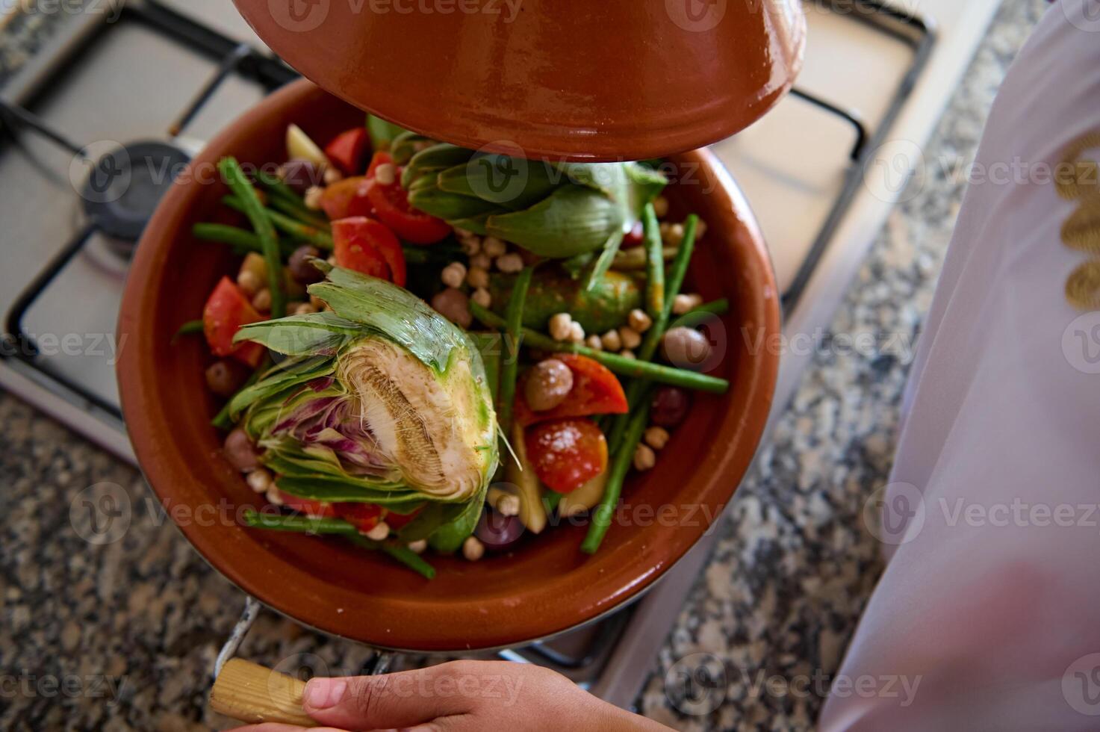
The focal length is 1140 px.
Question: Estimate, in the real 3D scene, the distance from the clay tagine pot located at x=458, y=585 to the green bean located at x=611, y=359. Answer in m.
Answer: Roughly 0.120 m in a straight line.

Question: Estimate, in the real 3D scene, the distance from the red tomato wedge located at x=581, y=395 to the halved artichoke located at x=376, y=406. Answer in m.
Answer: Roughly 0.112 m in a straight line.

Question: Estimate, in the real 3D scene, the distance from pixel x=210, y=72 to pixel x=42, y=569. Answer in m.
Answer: Roughly 0.305 m in a straight line.

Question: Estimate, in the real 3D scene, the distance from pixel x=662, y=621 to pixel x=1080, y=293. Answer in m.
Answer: Roughly 0.270 m in a straight line.

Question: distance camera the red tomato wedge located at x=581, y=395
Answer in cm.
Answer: I'd estimate 49.8 cm.

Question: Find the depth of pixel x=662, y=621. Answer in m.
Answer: 0.582 m from the camera.

